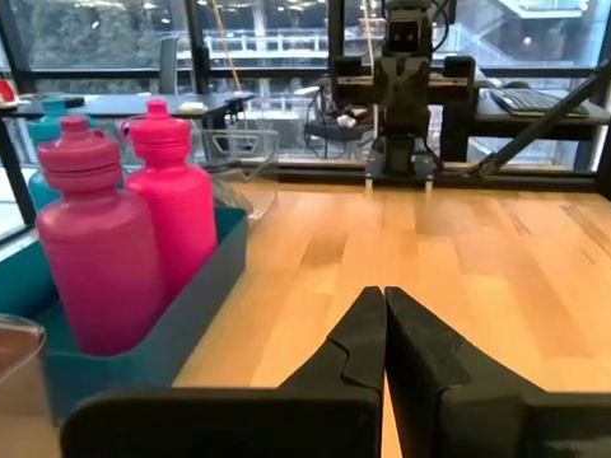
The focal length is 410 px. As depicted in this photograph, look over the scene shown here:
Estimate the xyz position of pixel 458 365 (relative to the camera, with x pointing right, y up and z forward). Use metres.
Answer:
(0.024, -0.022, 0.063)

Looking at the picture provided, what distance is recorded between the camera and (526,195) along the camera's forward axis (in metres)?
0.70

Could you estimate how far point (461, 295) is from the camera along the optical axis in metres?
0.42

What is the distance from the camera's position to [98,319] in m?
0.32

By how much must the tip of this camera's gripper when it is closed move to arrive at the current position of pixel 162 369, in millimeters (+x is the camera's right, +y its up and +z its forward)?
(-125, -85, 206)

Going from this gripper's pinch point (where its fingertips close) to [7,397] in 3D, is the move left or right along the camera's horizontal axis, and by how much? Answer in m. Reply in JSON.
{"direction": "left", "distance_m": 0.171}

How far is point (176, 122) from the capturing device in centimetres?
35.8

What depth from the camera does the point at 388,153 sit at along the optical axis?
0.73 metres

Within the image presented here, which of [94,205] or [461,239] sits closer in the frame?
[94,205]

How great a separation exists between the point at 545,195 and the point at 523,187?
0.129 ft

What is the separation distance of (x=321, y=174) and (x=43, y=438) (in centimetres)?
60.7

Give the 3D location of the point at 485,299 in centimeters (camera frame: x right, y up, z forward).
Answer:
(18.8, -7.3, 41.3)

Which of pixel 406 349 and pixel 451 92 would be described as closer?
pixel 406 349

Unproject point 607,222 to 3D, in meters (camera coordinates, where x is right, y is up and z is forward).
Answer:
(0.456, 0.011, 0.581)

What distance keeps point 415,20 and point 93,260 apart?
47.1cm

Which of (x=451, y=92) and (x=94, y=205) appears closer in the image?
(x=94, y=205)

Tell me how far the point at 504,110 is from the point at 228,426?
116.5cm

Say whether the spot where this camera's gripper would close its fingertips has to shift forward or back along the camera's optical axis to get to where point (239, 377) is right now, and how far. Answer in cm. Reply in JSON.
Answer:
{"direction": "forward", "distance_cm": 22.5}

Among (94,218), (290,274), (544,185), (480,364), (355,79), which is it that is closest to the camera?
(480,364)

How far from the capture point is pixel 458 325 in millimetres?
379

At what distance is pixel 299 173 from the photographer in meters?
0.80

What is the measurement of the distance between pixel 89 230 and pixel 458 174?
2.057 feet

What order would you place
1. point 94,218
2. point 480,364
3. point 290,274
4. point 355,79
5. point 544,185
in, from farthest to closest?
1. point 544,185
2. point 355,79
3. point 290,274
4. point 94,218
5. point 480,364

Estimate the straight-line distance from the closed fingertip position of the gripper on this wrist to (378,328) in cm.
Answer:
3.1

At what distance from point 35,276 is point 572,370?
0.50m

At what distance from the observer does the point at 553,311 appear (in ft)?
1.28

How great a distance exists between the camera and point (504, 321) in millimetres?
380
